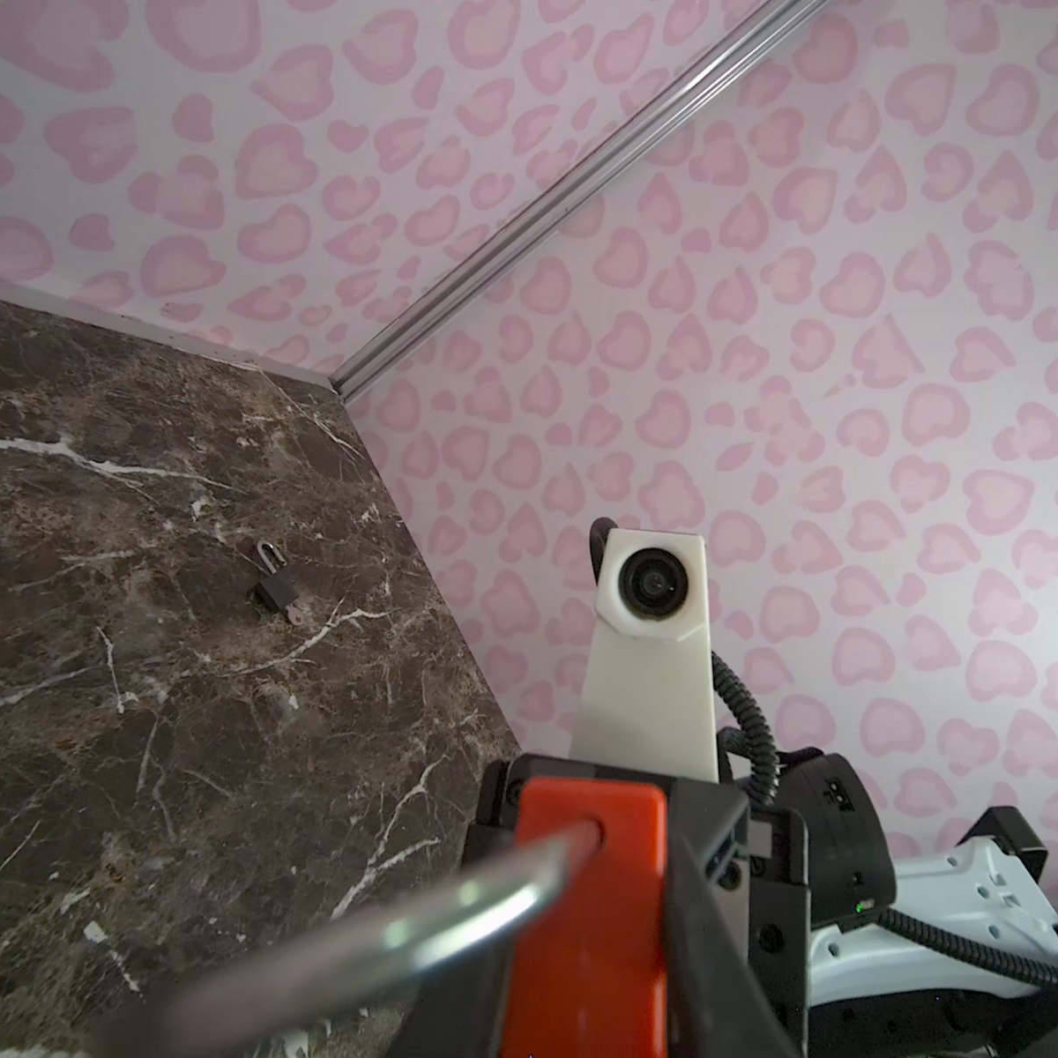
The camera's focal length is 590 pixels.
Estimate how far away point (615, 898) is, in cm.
7.9
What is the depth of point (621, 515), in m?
0.79
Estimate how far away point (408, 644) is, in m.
0.66
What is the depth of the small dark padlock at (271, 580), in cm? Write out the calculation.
Physical size: about 6.9 cm
Opposite edges: (256, 545), (288, 620)
Size in pixels = sqrt((288 - 256)^2 + (620 - 545)^2) = 82 px
Depth = focal length * physical size / size in pixels = 590 * 6.9 / 82 = 49.6 cm
